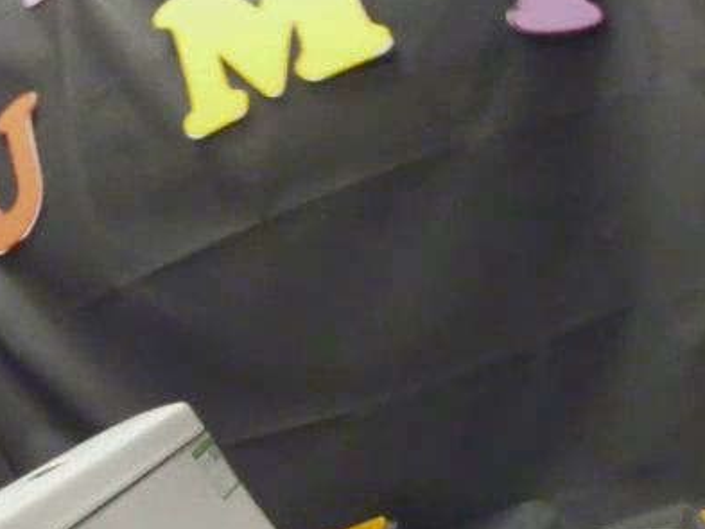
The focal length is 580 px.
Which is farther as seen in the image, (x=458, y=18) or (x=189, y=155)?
(x=189, y=155)

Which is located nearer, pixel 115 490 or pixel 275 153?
pixel 115 490

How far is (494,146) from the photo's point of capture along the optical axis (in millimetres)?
939

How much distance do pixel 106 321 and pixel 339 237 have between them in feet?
1.85

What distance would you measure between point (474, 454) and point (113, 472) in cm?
76.2

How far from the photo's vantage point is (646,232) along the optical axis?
89.4 centimetres

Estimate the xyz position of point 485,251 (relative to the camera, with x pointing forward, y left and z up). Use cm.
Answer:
(96.7, -22.5, 2.5)

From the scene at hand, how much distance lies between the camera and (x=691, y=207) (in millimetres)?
848

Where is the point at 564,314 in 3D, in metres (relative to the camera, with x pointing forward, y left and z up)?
(0.953, -0.365, -0.100)

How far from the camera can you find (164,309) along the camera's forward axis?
43.83 inches

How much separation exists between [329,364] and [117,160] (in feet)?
2.09

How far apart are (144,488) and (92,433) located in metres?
0.86

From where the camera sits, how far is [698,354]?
874 mm

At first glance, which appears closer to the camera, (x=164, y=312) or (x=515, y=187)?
(x=515, y=187)

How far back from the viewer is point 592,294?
0.94 m

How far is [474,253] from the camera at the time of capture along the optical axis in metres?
0.97

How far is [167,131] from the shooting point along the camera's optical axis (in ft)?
3.48
